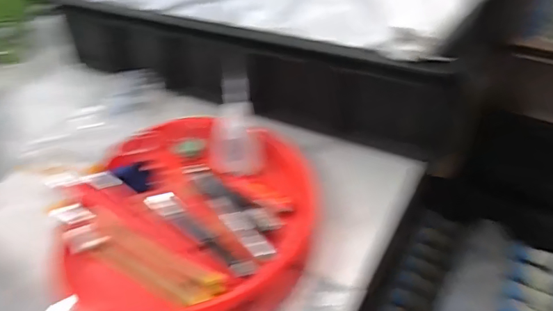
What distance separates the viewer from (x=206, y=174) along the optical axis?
0.499 m

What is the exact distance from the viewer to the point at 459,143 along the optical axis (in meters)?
0.687

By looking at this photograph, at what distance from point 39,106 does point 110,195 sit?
0.248m

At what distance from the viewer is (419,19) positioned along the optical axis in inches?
18.29

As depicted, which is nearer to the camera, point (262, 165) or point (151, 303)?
point (151, 303)

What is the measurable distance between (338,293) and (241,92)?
10.97 inches

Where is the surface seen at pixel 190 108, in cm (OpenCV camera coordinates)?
(-11.8, -6.4, 62.1)

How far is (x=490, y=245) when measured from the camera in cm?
66.9

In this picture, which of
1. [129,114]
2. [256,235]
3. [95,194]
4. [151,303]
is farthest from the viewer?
[129,114]

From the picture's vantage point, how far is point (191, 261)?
16.31 inches

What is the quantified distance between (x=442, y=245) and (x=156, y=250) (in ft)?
1.341

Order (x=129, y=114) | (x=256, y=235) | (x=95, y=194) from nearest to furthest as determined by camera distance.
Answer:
(x=256, y=235)
(x=95, y=194)
(x=129, y=114)

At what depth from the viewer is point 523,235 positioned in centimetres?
69.4

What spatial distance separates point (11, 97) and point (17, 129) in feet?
0.290

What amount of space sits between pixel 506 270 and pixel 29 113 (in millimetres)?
677

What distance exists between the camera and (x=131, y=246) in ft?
1.403

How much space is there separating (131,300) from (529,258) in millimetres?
540

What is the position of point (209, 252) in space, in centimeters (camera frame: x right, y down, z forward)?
(-6.0, 8.5, 41.8)

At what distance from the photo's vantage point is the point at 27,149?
0.564 metres

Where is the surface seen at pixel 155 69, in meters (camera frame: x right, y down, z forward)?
(-0.167, -0.119, 0.620)

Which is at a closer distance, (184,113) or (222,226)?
(222,226)

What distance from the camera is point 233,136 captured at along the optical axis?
19.85 inches

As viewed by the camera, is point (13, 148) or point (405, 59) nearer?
point (405, 59)
